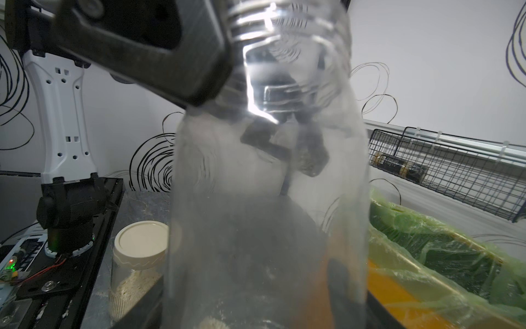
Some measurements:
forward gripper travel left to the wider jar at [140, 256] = 11 cm.
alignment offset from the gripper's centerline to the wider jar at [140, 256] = Left 17 cm / down 14 cm.
